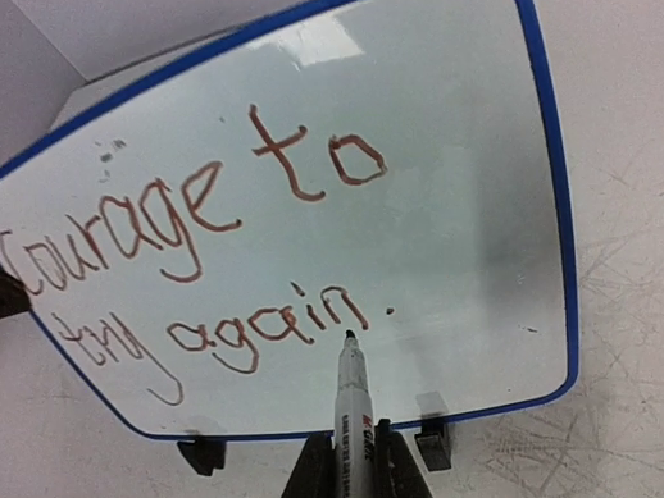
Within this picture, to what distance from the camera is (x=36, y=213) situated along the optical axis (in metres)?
0.191

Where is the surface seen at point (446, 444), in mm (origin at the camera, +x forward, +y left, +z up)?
(222, -62, -109)

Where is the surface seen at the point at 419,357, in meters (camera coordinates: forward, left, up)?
(0.197, -0.040, -0.050)

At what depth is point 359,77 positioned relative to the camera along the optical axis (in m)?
0.134

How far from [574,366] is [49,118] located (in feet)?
3.027

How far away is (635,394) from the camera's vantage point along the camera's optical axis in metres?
0.204

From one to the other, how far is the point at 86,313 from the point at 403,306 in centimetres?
17.4

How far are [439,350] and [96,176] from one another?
0.559ft

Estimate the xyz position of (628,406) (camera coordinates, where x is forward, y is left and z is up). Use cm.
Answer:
(20.3, -16.9, -9.3)

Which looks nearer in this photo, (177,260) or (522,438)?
(177,260)

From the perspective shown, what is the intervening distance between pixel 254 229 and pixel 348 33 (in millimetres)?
83

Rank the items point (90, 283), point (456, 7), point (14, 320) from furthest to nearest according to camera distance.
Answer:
point (14, 320) > point (90, 283) > point (456, 7)

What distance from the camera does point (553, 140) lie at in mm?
134

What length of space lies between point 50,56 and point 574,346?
0.964m

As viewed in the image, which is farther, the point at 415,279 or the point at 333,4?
the point at 415,279

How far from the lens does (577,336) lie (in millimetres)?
177

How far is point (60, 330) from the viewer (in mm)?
238

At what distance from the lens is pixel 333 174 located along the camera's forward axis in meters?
0.155

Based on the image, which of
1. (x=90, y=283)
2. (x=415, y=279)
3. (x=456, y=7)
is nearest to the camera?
(x=456, y=7)

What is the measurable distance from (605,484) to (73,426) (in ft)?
1.407

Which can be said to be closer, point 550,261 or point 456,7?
point 456,7

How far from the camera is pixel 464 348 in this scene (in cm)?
19.0

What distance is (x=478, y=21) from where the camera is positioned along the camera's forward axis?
117 mm
